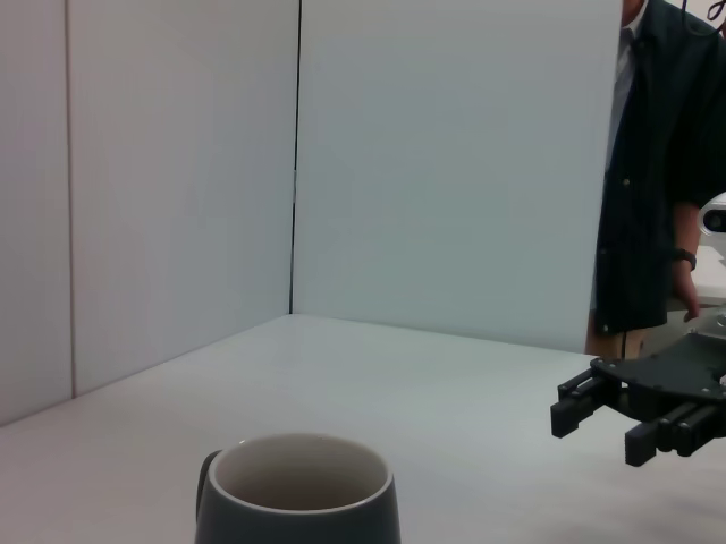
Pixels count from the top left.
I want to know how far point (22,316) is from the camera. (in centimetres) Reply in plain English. Relative to the camera, point (22,316) sits at a depth of 54.8 centimetres.
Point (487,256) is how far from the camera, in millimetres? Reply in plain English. The estimated depth of point (487,256) from the camera is 883 millimetres.
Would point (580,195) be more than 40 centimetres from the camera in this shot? yes
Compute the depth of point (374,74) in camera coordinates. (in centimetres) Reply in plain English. Looking through the camera, point (374,74) is about 89.1 centimetres away.
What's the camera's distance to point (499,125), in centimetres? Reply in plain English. Looking through the camera, point (499,125) is about 84.7 centimetres away.
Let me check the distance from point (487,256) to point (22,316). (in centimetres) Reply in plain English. The actual distance between point (487,256) and point (22,316) is close to 54.8 centimetres.
